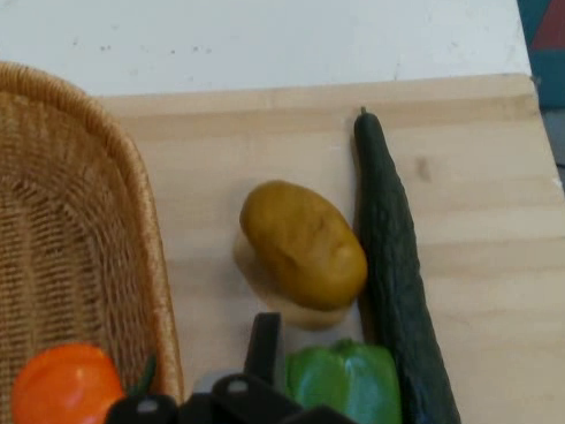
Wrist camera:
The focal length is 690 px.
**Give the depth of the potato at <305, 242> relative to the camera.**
I'd estimate 39.0 centimetres.

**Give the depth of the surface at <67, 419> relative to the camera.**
I'd estimate 32.1 centimetres.

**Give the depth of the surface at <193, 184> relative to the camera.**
I'd estimate 48.4 centimetres.

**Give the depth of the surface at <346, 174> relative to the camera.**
I'd estimate 48.8 centimetres.

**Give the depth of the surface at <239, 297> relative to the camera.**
I'd estimate 43.8 centimetres.

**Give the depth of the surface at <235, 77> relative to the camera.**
I'd estimate 54.8 centimetres.

